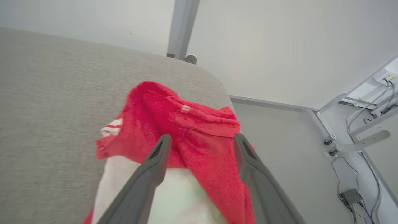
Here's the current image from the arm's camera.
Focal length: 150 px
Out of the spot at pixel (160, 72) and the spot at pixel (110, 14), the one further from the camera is the spot at pixel (110, 14).
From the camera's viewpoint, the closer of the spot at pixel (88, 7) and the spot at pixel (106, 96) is the spot at pixel (106, 96).
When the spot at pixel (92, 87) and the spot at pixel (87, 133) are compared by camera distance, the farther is the spot at pixel (92, 87).
